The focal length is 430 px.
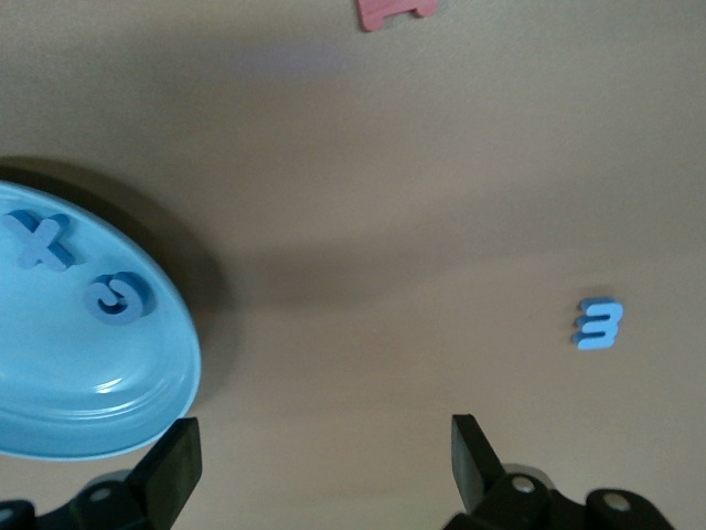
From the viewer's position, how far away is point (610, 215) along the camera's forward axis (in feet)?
0.787

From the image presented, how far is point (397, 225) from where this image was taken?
238 mm

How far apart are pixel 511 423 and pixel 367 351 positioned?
0.136m

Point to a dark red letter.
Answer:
[376,11]

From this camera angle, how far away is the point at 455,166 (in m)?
0.222

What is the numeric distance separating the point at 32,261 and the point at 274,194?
13.6 cm

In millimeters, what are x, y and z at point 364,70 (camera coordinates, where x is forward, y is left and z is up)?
(196, -4, 91)

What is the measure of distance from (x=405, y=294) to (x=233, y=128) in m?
0.134

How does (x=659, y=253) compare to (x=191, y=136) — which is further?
(x=659, y=253)

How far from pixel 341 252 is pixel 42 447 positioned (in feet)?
0.792

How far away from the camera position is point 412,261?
0.819ft

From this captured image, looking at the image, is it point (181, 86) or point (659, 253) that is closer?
point (181, 86)

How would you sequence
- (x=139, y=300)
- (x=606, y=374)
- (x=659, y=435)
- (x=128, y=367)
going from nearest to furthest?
(x=139, y=300)
(x=128, y=367)
(x=606, y=374)
(x=659, y=435)

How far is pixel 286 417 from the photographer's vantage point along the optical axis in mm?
312

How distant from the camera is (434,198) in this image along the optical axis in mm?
230

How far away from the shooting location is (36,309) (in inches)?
9.77

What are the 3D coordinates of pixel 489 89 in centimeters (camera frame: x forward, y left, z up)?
(20.3, -6.4, 8.5)

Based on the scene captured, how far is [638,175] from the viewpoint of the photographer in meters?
0.228
